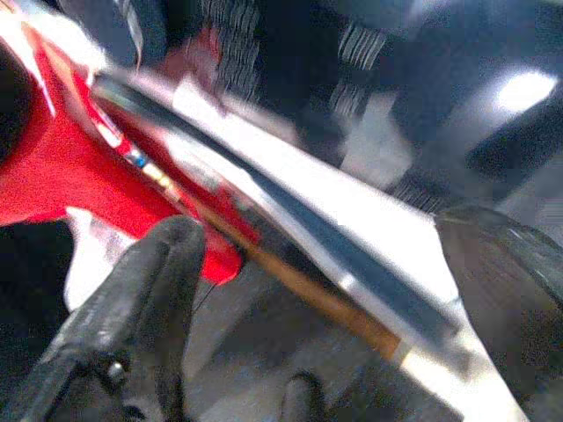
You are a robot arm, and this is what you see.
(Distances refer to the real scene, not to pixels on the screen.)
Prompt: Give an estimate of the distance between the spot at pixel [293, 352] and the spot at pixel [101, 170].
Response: Approx. 46.1 centimeters

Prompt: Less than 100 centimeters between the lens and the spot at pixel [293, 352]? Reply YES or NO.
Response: YES

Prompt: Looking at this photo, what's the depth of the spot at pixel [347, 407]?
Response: Approx. 61.4 centimeters

